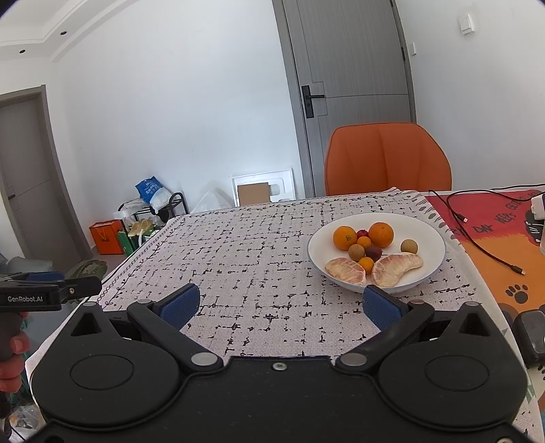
Should someone behind the camera, looking the same way, grab the dark red fruit seen at 375,253 with their left or right hand if they want to reach across their body?
Options: right | left
left

After mirroring the image left-to-right, is the peeled pomelo segment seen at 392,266 on the right or left side?
Options: right | left
left

